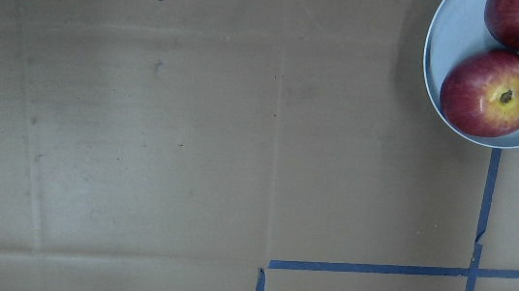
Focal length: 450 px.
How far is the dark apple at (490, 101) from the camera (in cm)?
39.8
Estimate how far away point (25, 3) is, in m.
0.424
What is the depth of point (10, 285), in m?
0.497
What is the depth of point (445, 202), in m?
0.482
